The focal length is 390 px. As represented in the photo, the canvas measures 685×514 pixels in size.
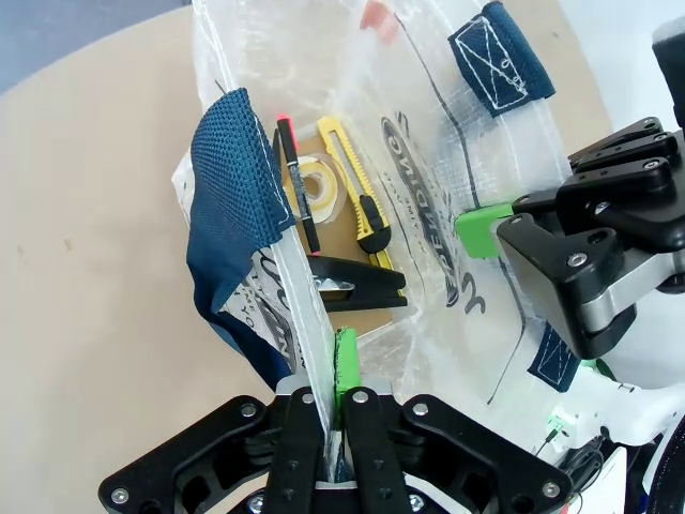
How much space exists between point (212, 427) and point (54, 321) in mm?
326

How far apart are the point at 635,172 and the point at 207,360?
369mm

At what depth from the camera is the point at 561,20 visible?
49.4 cm

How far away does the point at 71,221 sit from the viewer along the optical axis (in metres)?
0.308

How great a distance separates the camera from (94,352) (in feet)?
1.051

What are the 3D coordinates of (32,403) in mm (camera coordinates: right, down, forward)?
(-327, 148, 295)

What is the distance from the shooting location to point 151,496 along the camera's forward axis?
2.70 inches

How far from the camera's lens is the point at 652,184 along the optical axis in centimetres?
8.1

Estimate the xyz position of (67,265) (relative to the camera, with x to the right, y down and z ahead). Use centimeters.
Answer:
(-26.4, 0.2, 30.9)

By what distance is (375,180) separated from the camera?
386 mm

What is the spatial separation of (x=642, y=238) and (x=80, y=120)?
0.424 metres

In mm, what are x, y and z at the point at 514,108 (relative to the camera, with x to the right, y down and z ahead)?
(67, -60, 132)

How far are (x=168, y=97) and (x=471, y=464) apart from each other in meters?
0.383

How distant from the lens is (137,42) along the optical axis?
0.314 m

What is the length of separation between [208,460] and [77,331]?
0.320 meters

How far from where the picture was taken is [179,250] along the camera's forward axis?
34.6 cm

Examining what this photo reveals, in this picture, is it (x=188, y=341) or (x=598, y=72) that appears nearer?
(x=188, y=341)

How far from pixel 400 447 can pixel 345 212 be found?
1.017ft

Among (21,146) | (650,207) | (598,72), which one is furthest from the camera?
(598,72)

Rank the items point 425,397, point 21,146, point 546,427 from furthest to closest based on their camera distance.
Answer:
point 546,427 > point 21,146 > point 425,397

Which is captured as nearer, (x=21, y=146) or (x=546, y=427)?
(x=21, y=146)

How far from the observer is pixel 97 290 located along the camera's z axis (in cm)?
32.0

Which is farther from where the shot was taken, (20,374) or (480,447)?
(20,374)
